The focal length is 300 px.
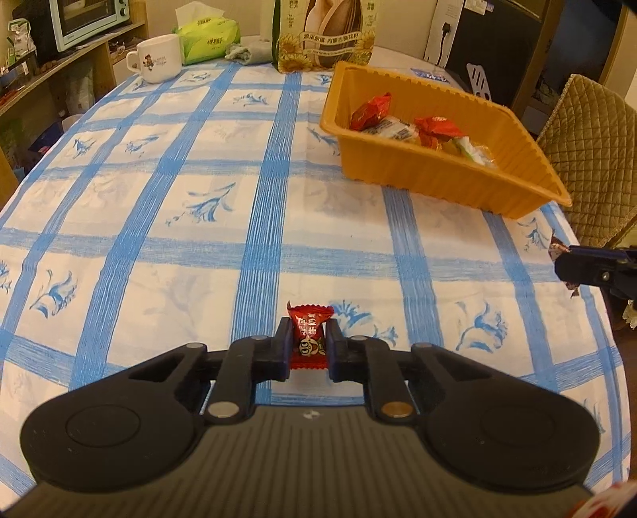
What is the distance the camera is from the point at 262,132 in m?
0.330

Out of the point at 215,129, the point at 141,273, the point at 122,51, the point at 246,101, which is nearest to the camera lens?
the point at 141,273

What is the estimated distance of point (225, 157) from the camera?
0.296 metres

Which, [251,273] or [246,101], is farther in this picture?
[246,101]

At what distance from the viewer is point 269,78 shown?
0.444 m

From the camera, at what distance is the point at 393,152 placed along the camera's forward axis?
238 millimetres

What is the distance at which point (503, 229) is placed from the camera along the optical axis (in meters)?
0.271

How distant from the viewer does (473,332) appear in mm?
198

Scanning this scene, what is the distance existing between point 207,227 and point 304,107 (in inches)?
9.45

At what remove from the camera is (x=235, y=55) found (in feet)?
1.605

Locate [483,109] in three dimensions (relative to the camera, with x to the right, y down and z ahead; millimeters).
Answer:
(251, -207, 343)

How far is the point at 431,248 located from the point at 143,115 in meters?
0.418

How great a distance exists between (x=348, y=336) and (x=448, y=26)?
1.014 metres

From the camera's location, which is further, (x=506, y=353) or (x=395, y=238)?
(x=395, y=238)

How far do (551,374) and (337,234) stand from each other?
230 millimetres

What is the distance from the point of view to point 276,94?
403 mm

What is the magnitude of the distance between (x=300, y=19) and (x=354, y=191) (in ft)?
1.141

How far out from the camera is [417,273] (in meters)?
0.227

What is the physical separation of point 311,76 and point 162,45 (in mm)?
281

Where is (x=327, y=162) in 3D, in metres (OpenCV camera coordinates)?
(0.017, -0.093, 0.302)

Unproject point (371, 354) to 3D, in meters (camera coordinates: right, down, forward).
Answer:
(0.019, 0.033, 0.089)

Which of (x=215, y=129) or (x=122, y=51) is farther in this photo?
(x=122, y=51)

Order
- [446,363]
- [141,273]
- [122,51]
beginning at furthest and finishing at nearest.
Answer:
[122,51]
[141,273]
[446,363]
